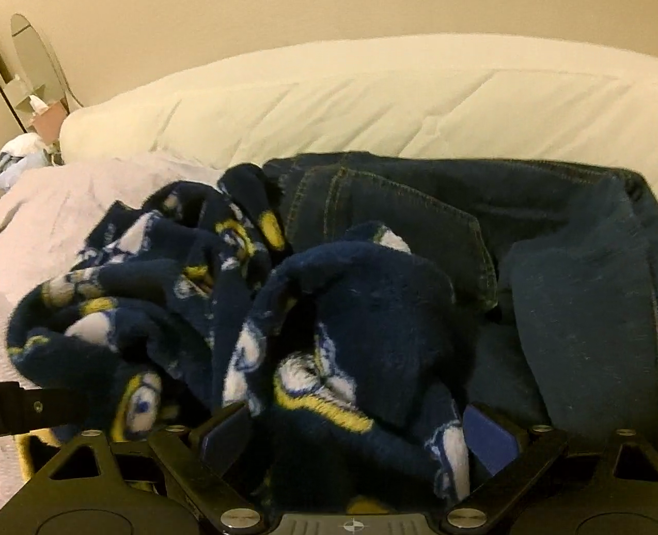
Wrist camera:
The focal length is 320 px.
<question>closest to cam between the spot at pixel (331, 260) and the spot at pixel (510, 434)? Answer in a sentence.</question>
<answer>It looks like the spot at pixel (510, 434) is nearer.</answer>
<question>distance camera the spot at pixel (370, 407)
Tell me briefly.</question>
<answer>About 141 mm from the camera.</answer>
<question>Report the depth value at the spot at pixel (339, 326). Tell me briefly.</question>
<answer>Estimated at 154 mm.</answer>
<question>Please estimate how far the spot at pixel (339, 326) lies from the spot at pixel (314, 488). Answer in a sentence.</question>
<answer>It's about 79 mm.</answer>
<question>What distance separates the spot at pixel (318, 410) from the camera? Answer in a sentence.</question>
<answer>The camera is 144 mm from the spot at pixel (318, 410).</answer>
<question>Depth estimate for the spot at pixel (347, 385), please. Answer in a sentence.</question>
<answer>Its depth is about 146 mm.</answer>
<question>how far is it the spot at pixel (347, 385) to the spot at pixel (510, 434)
Answer in a sentence.</question>
<answer>I'd say 80 mm.</answer>
<question>What's the 3D distance the spot at pixel (331, 260) to the spot at pixel (318, 410)? Tell me briefly.</question>
<answer>~70 mm</answer>
